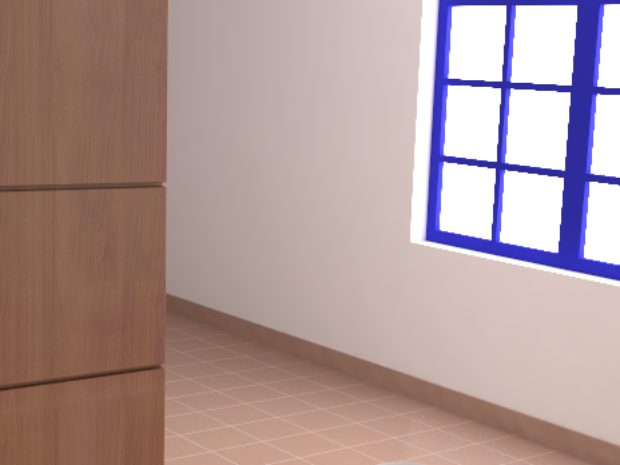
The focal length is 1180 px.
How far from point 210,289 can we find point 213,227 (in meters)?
0.35

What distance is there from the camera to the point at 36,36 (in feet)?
7.77

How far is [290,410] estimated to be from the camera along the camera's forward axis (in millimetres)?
5105

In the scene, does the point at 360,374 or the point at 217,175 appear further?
the point at 217,175

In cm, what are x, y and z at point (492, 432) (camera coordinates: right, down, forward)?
(76, 84, 488)

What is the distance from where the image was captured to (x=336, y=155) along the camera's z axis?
5745 millimetres

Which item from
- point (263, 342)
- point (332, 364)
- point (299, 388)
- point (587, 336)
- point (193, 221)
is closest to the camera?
point (587, 336)

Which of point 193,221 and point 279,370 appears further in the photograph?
point 193,221

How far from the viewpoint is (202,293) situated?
680 cm

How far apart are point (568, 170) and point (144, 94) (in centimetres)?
257

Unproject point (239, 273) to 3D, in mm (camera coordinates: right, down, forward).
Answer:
(-378, 224, 6481)

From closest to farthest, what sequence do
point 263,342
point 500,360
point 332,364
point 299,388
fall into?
point 500,360 < point 299,388 < point 332,364 < point 263,342

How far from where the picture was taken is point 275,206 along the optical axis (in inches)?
243

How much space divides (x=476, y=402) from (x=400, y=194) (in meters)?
1.02

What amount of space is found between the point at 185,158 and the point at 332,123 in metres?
1.38

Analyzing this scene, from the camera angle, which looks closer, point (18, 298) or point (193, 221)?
point (18, 298)

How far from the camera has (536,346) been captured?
4749 millimetres

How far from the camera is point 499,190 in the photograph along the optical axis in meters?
5.01

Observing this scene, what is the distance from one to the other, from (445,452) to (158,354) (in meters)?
2.24

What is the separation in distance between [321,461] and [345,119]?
1.87 m

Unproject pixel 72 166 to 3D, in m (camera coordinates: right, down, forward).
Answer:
(-0.48, -0.13, 2.44)

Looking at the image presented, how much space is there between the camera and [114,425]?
2.58 m

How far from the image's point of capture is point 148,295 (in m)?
2.59
